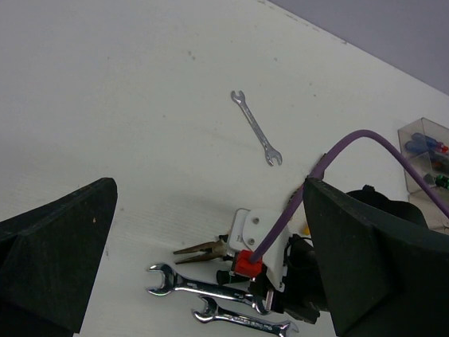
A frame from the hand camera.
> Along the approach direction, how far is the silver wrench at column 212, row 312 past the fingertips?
0.7 centimeters
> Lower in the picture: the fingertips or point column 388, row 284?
point column 388, row 284
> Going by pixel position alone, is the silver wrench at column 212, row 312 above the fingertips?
no
